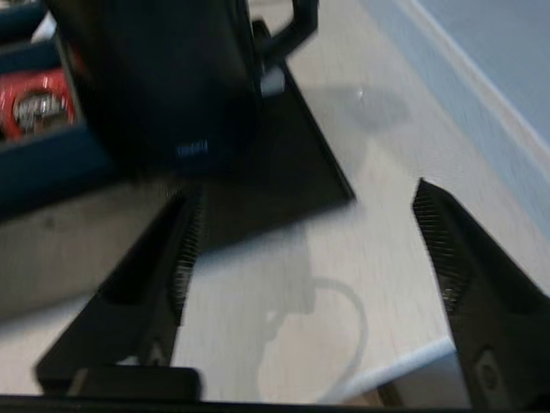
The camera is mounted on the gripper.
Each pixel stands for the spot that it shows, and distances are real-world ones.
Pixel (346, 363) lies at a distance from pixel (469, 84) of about 10.3 inches.
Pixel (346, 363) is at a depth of 10.1 inches.
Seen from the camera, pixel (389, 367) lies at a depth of 10.0 inches.
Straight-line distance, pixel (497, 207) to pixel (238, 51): 9.5 inches.
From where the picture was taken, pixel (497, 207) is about 12.0 inches away.
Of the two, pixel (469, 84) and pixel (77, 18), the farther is pixel (469, 84).
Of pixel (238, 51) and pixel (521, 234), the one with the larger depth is pixel (521, 234).
